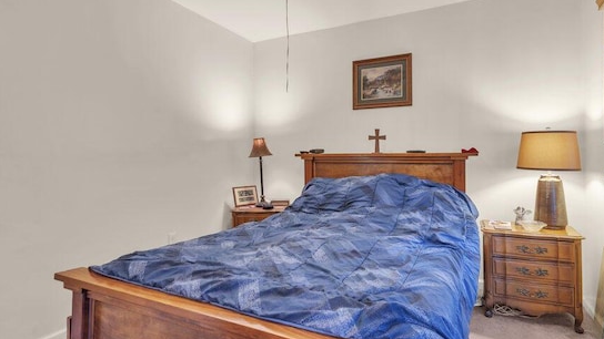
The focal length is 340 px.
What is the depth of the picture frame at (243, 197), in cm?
371.7
